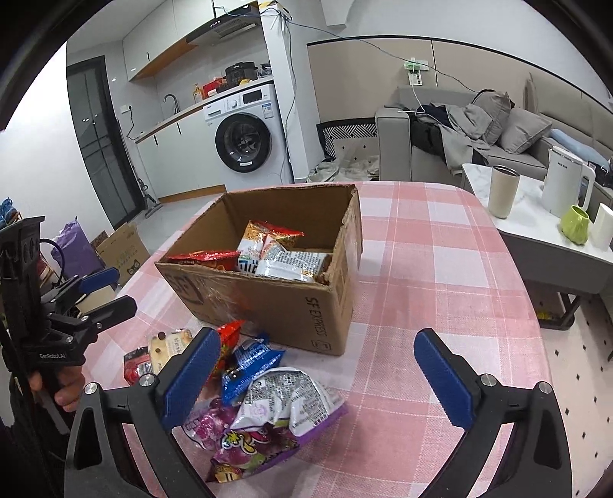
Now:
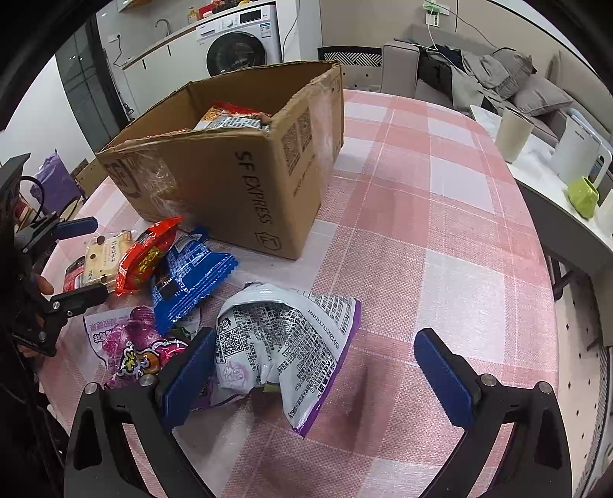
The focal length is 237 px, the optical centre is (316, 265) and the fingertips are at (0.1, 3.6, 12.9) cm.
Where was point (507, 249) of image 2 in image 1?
[500, 315]
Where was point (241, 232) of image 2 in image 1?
[298, 339]
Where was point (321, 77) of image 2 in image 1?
[348, 214]
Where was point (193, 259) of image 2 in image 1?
[256, 354]
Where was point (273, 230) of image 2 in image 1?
[326, 339]
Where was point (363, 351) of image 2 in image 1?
[395, 413]
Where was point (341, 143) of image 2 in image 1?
[361, 250]
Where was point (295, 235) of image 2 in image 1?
[342, 340]
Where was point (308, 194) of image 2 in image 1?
[347, 308]
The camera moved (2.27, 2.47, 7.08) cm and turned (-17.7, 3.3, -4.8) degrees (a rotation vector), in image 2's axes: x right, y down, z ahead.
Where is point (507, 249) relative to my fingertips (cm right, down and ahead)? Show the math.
In image 1: (500, 315)
Lens distortion: too large to triangulate
Depth by eye ≈ 18.4 cm
Right of the camera ≈ 19.6 cm
Down from the camera ≈ -1.7 cm
Offset = (right, down, depth) - fingertips = (19.6, -1.7, 18.4) - (0.1, 3.6, 12.9) = (19.5, -5.3, 5.5) cm
Would the fingertips close on that exact spot? no
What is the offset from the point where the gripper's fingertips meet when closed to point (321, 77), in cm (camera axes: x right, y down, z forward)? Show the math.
In image 1: (348, 214)
Lens distortion: too large to triangulate
Depth by eye ≈ 13.4 cm
Right of the camera ≈ 0.3 cm
Down from the camera ≈ -14.1 cm
Offset = (right, down, depth) - fingertips = (0.3, -14.1, 13.4) - (0.1, 3.6, 12.9) = (0.2, -17.7, 0.5) cm
Would the fingertips close on that exact spot? no
